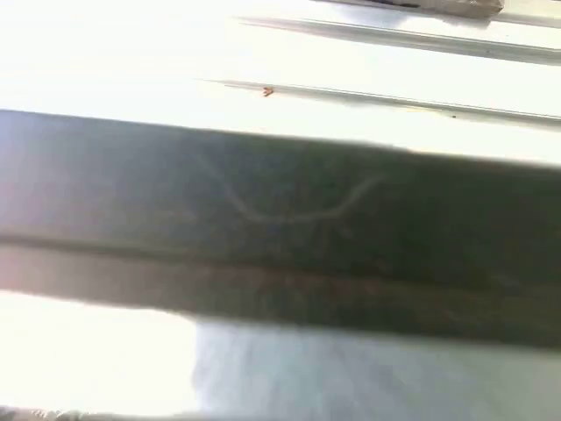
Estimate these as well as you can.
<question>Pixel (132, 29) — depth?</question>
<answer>about 19.9 cm</answer>
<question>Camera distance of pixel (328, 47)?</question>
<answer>about 19.9 cm</answer>
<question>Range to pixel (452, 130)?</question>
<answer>about 19.9 cm</answer>
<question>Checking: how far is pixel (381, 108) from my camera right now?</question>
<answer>about 20.0 cm</answer>
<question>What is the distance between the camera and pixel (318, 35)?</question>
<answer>about 20.0 cm</answer>
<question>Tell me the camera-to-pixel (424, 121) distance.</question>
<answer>about 19.9 cm</answer>
